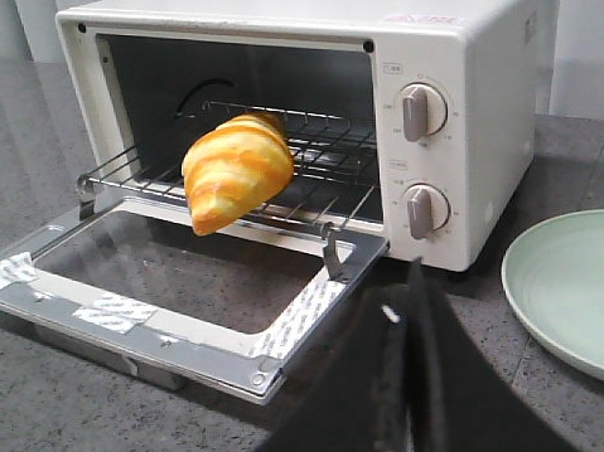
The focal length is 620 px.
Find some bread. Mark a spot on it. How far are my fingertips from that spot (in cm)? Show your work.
Where the fingertips would meet: pixel (409, 333), depth ~ 11.7 cm
Bread: pixel (238, 165), depth ~ 44.2 cm
Ahead = object depth - fingertip depth = 44.2 - 11.7 = 32.5 cm
Right of the fingertips ~ -11.3 cm
Down from the fingertips ~ -3.0 cm
Straight-line distance = sqrt(ahead**2 + right**2 + down**2) = sqrt(32.5**2 + (-11.3)**2 + (-3.0)**2) = 34.5 cm
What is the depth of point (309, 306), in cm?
40.5
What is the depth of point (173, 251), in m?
0.549
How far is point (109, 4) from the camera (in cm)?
52.5
